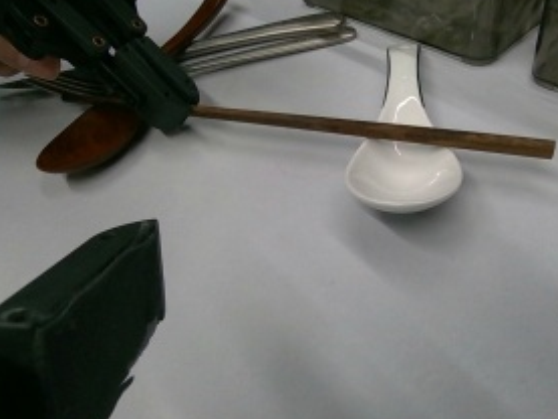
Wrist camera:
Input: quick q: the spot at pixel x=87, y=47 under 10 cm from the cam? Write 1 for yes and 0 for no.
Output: 0
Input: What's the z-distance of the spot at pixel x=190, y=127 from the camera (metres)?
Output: That's 0.235 m.
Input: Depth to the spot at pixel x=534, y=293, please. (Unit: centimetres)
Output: The camera is 13.1 cm from the spot at pixel x=534, y=293.
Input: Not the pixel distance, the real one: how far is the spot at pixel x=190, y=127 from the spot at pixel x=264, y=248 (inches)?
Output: It comes to 3.8 in.
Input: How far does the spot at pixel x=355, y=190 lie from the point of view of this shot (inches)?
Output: Somewhere near 6.1 in.
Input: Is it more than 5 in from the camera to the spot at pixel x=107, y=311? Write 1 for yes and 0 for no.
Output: 0
